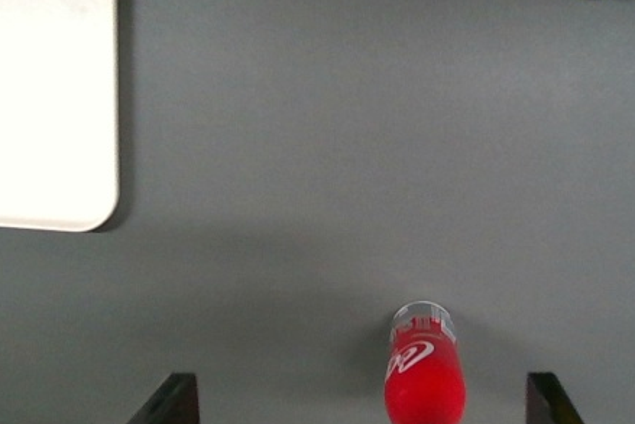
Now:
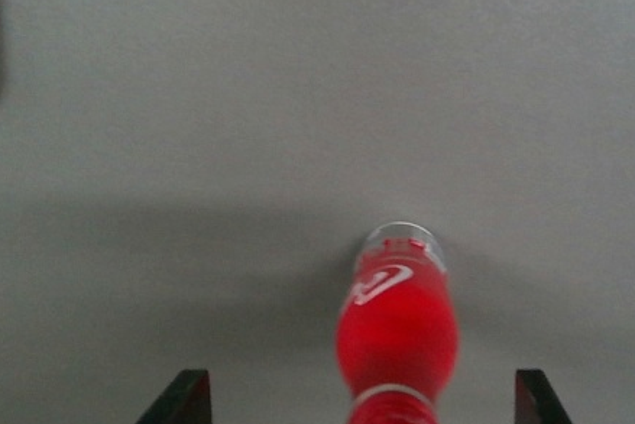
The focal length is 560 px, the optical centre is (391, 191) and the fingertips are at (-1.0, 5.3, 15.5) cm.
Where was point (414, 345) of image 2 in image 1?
[437, 398]
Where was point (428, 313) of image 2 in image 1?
[446, 375]
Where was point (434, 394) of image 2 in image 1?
out of view
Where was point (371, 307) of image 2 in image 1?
[408, 374]
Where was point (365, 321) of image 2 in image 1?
[404, 384]
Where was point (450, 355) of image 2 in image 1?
[461, 403]
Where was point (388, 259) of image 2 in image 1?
[416, 336]
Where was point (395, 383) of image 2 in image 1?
out of view
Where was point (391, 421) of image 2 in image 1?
out of view
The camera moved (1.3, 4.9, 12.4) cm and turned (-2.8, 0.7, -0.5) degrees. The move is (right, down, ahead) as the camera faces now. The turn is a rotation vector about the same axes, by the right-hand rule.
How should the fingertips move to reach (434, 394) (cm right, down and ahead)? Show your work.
In image 1: out of view, so can't triangulate
Depth by eye ≈ 18.9 cm
Right of the camera = (x - centre x) · depth / focal length = (434 - 391) · 18.9 / 560 = 1.5 cm
Down from the camera = (y - centre y) · depth / focal length = (394 - 191) · 18.9 / 560 = 6.9 cm
From the fingertips = (right, down, depth) - fingertips = (1.5, 6.9, 18.9) - (-1.0, 5.3, 15.5) = (2.5, 1.6, 3.4) cm
Between the fingers? no
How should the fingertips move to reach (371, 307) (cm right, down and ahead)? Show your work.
In image 1: (408, 374)
Lens distortion: small
Corrected for the turn = (408, 374) rotated by (2.8, -0.7, 0.5) degrees = (399, 344)
Disparity in y = 344 - 307 = 37 px
Pixels from centre = 344 - 191 = 153 px
Depth = (focal length · move down - pixels from centre · move ahead) / disparity = (560 · 4.9 - 153 · 12.4) / 37 = (2744 - 1897.2) / 37 = 846.8 / 37 = 22.9 cm
Right of the camera = (x - centre x) · depth / focal length = (371 - 391) · 22.9 / 560 = -0.8 cm
Down from the camera = (y - centre y) · depth / focal length = (307 - 191) · 22.9 / 560 = 4.7 cm
From the fingertips = (right, down, depth) - fingertips = (-0.8, 4.7, 22.9) - (-1.0, 5.3, 15.5) = (0.2, -0.6, 7.4) cm
Between the fingers? no
